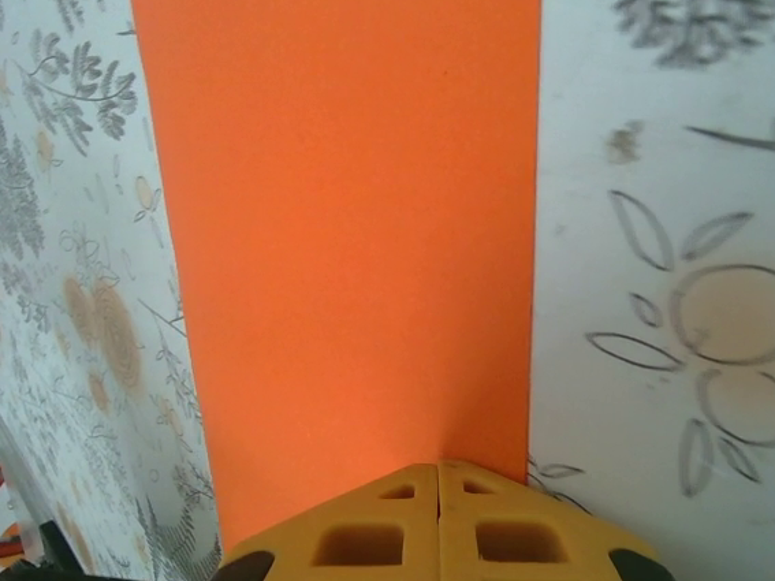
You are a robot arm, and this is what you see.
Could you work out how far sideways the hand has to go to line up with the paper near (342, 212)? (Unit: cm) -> 1.7 centimeters left
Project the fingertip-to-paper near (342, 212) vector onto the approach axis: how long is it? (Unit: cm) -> approximately 2.2 centimeters
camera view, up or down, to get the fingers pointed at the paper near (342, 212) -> up
